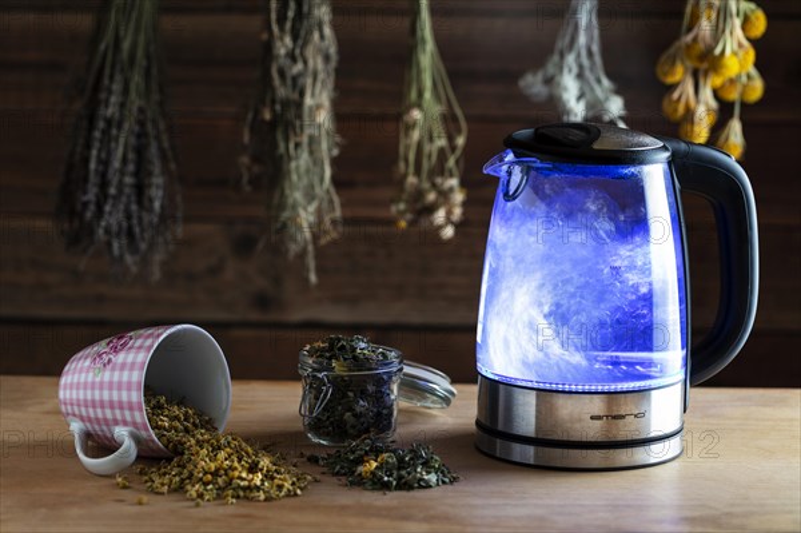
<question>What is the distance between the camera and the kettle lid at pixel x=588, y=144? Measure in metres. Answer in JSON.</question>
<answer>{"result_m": 1.08}</answer>
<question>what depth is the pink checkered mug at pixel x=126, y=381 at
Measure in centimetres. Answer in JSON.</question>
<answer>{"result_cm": 109}</answer>
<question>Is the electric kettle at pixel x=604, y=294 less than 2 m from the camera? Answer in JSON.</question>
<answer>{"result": true}</answer>
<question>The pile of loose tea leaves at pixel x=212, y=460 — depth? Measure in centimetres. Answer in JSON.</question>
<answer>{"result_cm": 107}</answer>
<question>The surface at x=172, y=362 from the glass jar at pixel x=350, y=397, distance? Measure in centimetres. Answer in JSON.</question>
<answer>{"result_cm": 14}</answer>
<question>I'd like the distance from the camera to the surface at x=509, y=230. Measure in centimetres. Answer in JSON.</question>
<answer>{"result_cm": 113}</answer>
